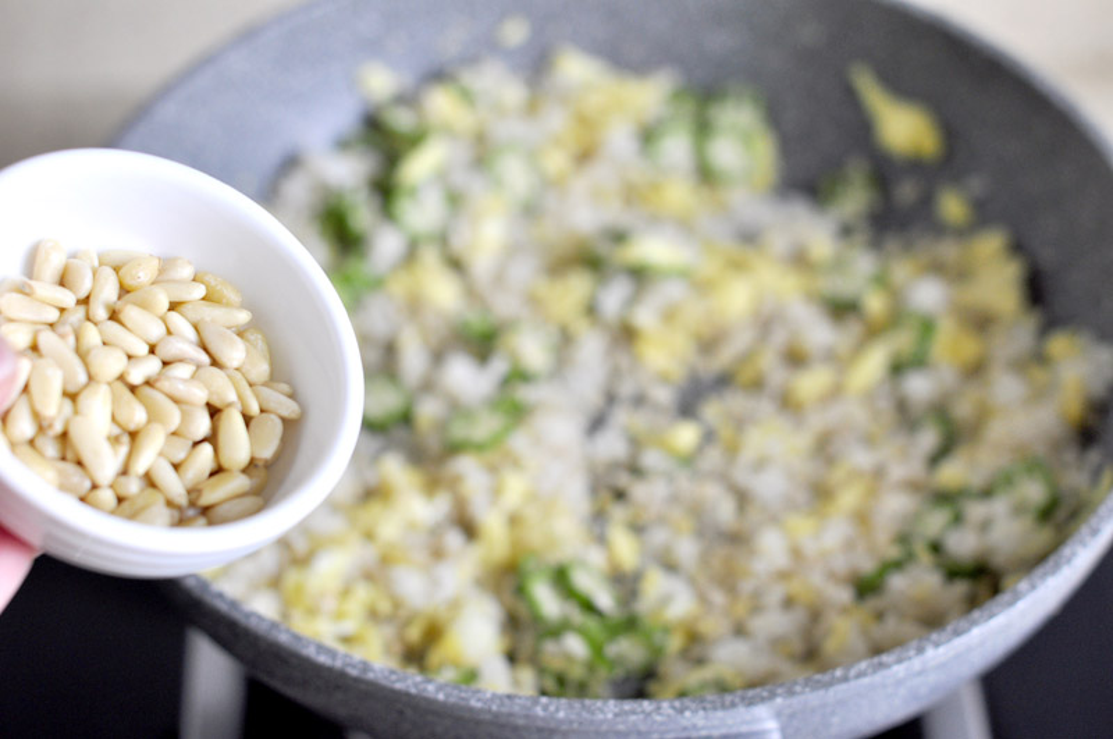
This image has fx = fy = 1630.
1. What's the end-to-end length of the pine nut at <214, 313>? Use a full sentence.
From one end to the other, the pine nut at <214, 313> is roughly 0.5 inches.
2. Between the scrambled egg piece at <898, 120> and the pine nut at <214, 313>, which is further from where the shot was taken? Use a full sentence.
Of the pine nut at <214, 313> and the scrambled egg piece at <898, 120>, the one farther from the camera is the scrambled egg piece.
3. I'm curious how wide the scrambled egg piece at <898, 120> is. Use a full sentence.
Measured across, the scrambled egg piece at <898, 120> comes to 0.6 inches.
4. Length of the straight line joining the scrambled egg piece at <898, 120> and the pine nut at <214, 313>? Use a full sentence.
The segment joining the scrambled egg piece at <898, 120> and the pine nut at <214, 313> has a length of 9.2 inches.
